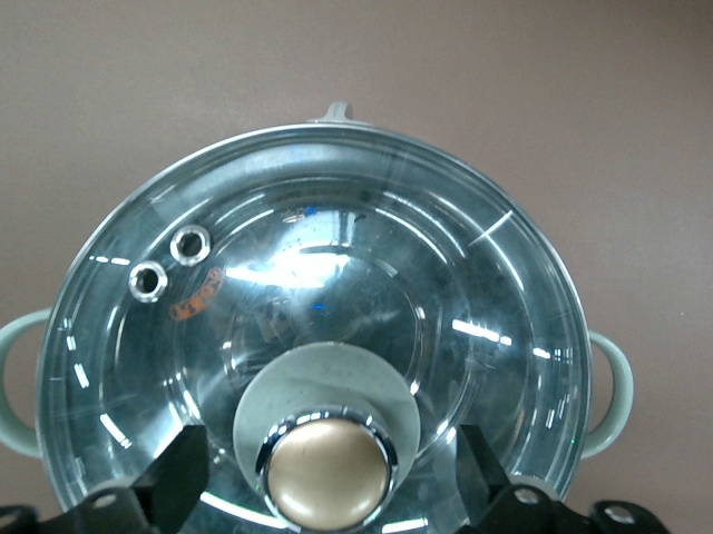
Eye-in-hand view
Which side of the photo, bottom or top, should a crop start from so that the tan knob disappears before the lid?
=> bottom
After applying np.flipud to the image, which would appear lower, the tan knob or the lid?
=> the lid
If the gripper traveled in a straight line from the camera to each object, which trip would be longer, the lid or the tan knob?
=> the lid
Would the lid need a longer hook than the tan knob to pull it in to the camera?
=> yes
